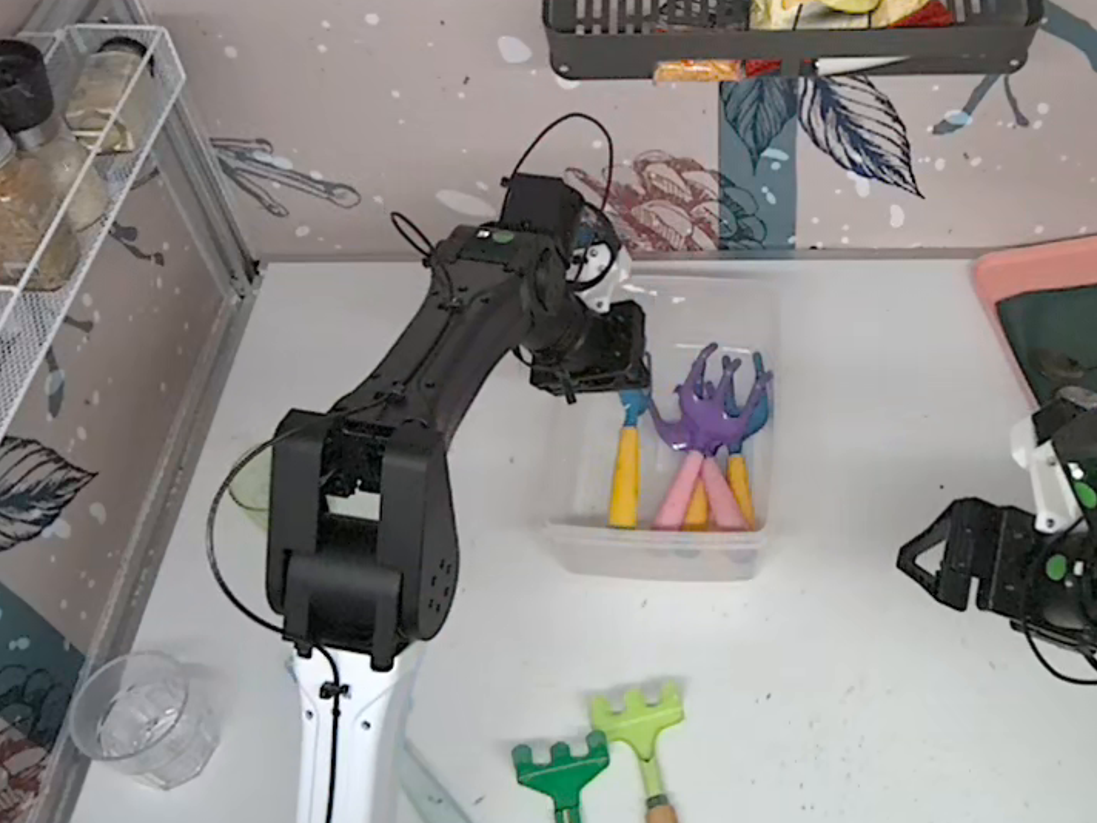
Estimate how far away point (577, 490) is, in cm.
104.1
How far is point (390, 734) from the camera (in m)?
0.644
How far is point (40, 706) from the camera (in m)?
0.925
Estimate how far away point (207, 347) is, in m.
1.225
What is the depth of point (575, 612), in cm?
97.9
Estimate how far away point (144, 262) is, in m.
1.114
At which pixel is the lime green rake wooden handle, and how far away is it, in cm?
(643, 722), 90.3 cm
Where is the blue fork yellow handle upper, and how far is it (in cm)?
(743, 429), 105.2 cm
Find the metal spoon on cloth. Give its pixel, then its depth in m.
(1073, 395), 1.089 m
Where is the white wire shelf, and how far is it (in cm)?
(20, 213), 73.5 cm
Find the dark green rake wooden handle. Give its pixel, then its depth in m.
(564, 777), 0.869 m
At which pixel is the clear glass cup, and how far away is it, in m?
(147, 714), 0.895 m
